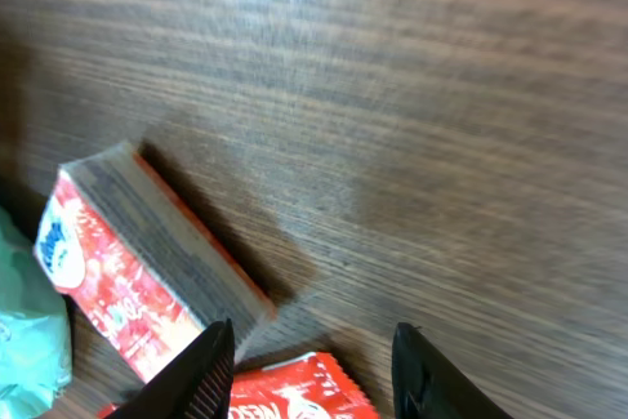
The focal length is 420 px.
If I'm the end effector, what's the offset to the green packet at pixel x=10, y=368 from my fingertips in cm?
left: 13.0, down: 7.4, forward: 5.8
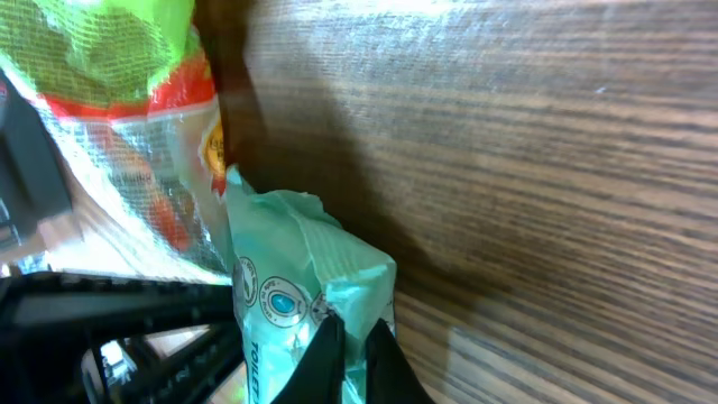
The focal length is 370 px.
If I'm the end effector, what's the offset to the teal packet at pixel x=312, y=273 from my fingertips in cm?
left: 1.1, up: 1.7, forward: 0.3
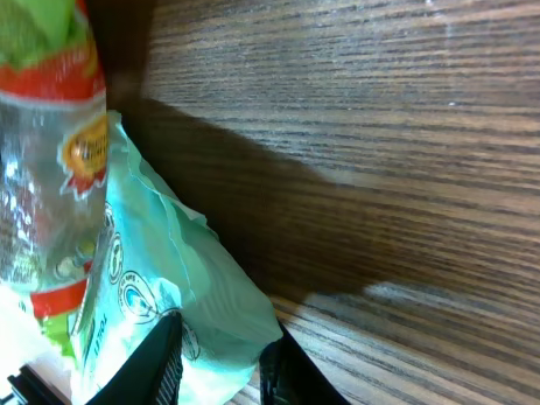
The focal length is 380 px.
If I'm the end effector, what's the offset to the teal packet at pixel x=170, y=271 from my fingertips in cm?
left: 1.2, up: 1.5, forward: 0.6
